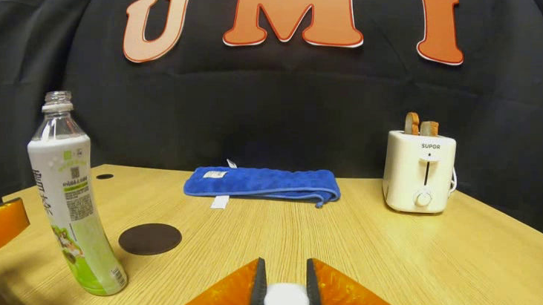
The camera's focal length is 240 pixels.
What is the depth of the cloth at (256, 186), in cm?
53.9
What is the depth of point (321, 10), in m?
0.504
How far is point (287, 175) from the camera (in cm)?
59.8
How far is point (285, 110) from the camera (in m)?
0.603
